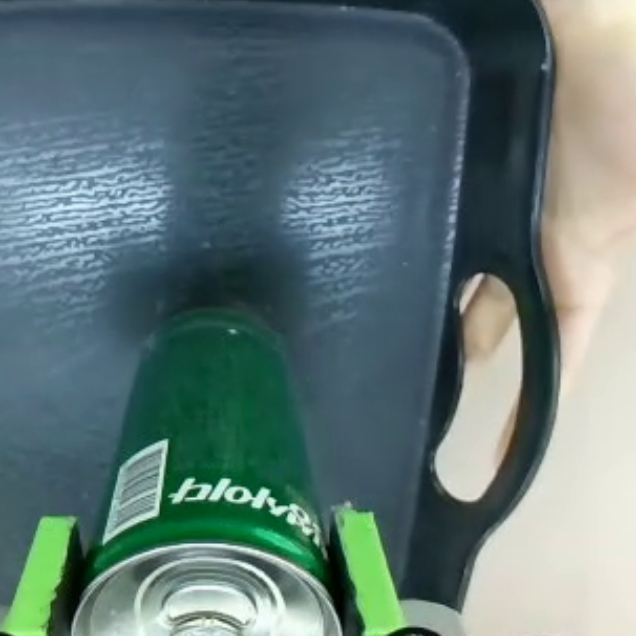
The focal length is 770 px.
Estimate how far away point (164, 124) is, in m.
0.277
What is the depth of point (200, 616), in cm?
11.8
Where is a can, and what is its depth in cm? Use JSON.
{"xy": [206, 622], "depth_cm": 11.7}
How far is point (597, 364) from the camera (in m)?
0.439
